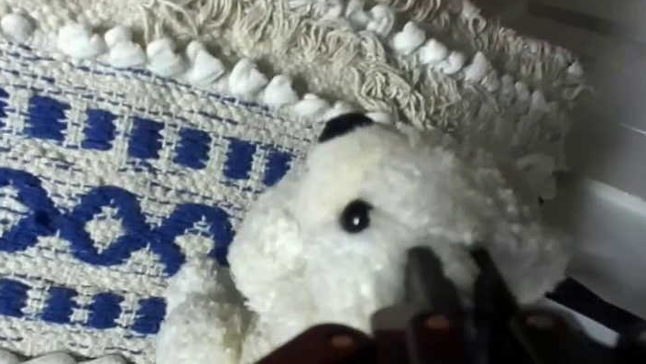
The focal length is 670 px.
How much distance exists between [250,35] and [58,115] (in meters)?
0.091

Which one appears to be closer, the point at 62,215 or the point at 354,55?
the point at 62,215

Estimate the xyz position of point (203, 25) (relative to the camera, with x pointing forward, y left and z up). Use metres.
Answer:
(0.299, 0.052, 0.069)

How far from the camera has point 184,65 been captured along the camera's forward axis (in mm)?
296

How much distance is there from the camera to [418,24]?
1.178 ft

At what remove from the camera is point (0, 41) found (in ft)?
0.871

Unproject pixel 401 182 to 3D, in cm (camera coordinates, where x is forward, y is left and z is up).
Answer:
(18.1, -2.1, 0.0)

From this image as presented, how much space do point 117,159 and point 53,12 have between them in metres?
0.064

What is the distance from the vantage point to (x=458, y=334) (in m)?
0.121

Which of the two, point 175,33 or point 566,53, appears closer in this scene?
point 175,33

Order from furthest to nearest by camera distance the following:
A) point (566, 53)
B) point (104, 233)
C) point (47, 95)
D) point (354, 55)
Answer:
point (566, 53) > point (354, 55) > point (104, 233) > point (47, 95)

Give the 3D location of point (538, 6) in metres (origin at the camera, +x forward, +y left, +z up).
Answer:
(1.419, -0.447, 0.362)

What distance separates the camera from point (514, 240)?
0.583 feet

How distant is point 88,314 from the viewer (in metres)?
0.303

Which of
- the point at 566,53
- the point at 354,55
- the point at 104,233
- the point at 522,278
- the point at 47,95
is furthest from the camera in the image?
the point at 566,53

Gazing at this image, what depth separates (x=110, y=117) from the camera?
0.947ft

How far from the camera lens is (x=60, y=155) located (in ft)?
0.936

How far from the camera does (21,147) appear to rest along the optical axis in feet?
0.915

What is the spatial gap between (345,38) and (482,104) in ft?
0.368

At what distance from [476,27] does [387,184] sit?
26.6cm

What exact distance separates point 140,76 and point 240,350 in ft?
0.409

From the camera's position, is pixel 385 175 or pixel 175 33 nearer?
pixel 385 175

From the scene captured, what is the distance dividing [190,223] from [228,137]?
44mm
